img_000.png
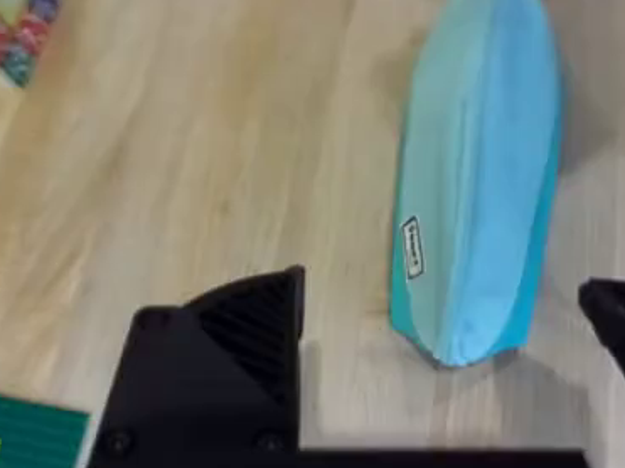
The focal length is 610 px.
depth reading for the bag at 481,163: 30.1 centimeters
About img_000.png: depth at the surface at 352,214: 39.2 centimeters
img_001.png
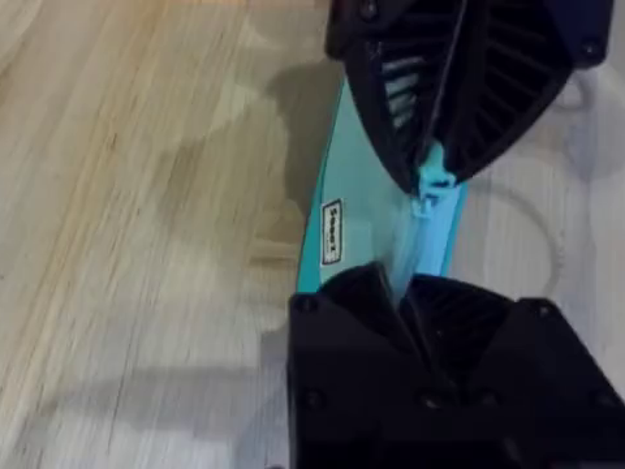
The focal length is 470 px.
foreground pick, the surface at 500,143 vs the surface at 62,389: the surface at 500,143
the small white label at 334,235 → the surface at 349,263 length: 1.7 centimeters
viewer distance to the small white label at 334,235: 22.1 centimeters
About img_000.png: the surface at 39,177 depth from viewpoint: 43.5 centimeters
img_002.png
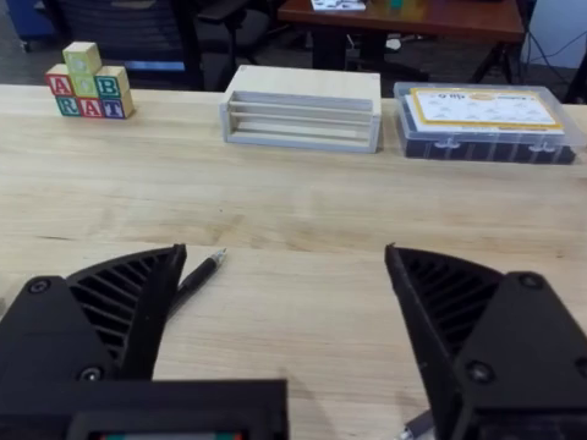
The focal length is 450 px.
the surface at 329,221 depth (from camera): 43.4 centimeters
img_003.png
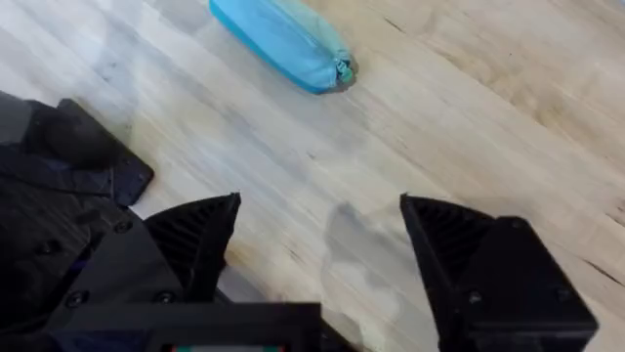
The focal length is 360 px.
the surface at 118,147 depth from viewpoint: 55.3 centimeters
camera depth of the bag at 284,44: 44.9 centimeters
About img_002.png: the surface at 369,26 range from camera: 140.0 centimeters
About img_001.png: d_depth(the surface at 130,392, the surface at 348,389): 12.3 centimeters
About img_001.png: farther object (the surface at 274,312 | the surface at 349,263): the surface at 274,312
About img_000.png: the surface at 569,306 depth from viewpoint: 35.5 centimeters
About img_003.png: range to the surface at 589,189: 43.9 centimeters
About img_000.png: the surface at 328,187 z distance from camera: 40.0 centimeters
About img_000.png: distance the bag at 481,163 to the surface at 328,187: 12.3 centimeters
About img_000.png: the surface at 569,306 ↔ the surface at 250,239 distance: 19.7 centimeters
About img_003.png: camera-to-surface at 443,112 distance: 47.3 centimeters
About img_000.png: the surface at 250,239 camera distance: 39.6 centimeters
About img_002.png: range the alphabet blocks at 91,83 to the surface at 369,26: 107.5 centimeters
